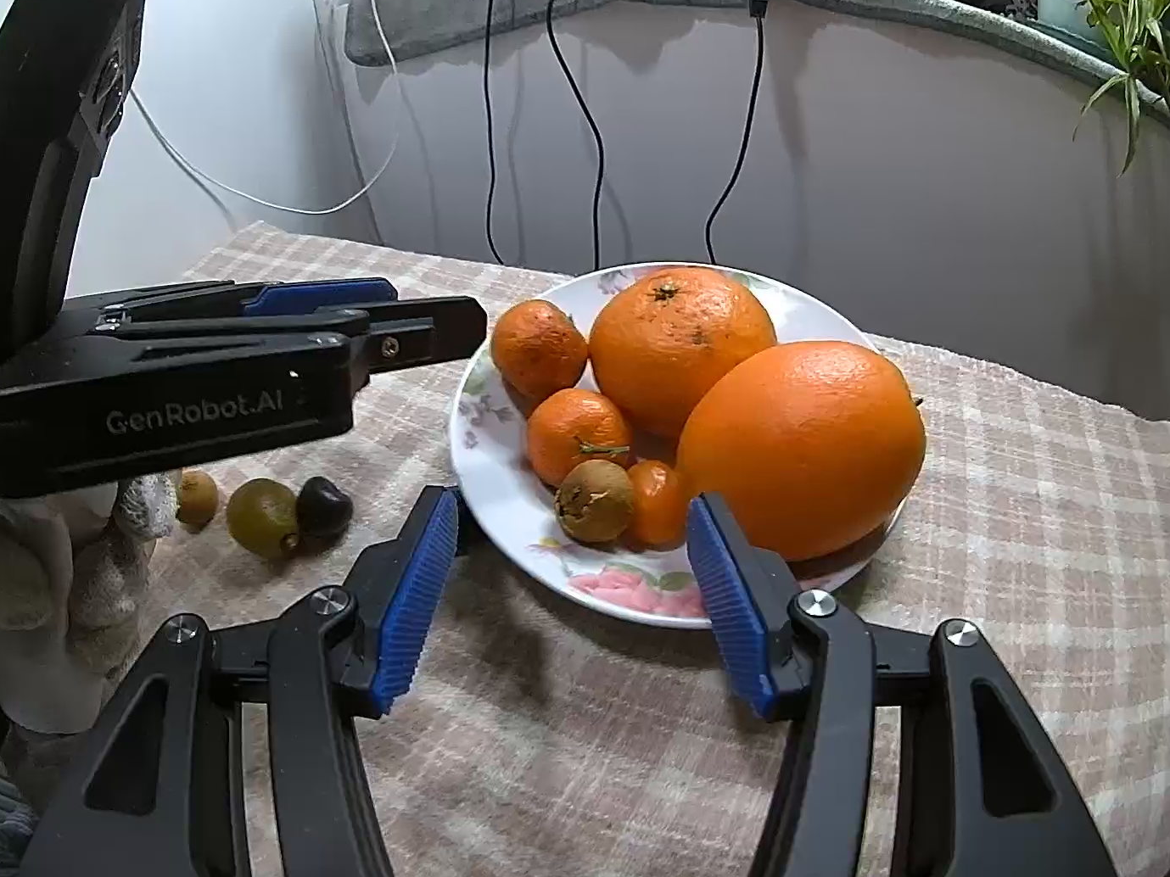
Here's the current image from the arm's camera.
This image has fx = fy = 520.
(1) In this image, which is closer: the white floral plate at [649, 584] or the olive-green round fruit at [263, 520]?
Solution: The white floral plate
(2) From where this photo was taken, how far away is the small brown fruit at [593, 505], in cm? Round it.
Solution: 15 centimetres
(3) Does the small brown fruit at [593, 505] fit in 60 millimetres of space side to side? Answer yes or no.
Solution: Yes
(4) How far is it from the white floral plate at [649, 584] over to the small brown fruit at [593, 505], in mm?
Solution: 30 millimetres
